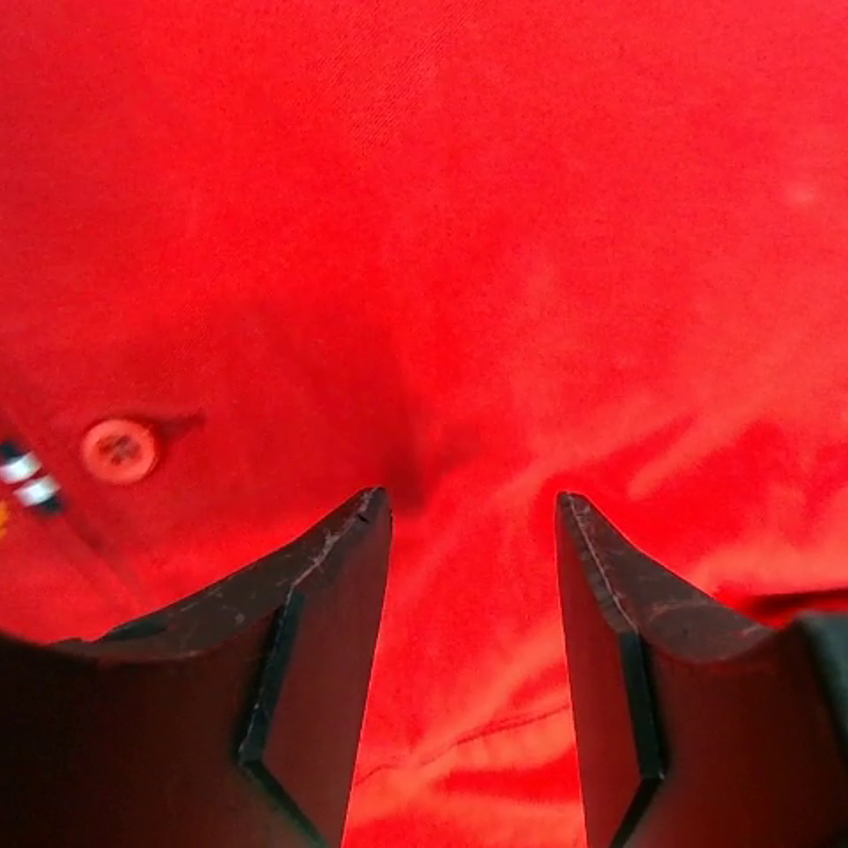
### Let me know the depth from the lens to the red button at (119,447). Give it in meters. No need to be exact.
0.15 meters

